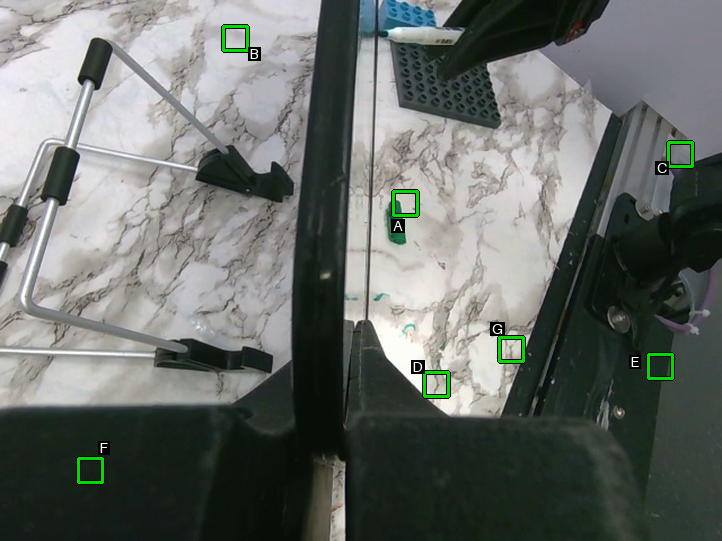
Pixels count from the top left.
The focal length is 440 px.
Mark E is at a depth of 46.5cm.
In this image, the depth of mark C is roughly 65.4cm.
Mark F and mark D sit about 34.7cm from each other.
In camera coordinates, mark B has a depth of 42.1cm.
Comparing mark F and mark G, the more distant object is mark G.
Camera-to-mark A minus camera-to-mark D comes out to 6.1cm.
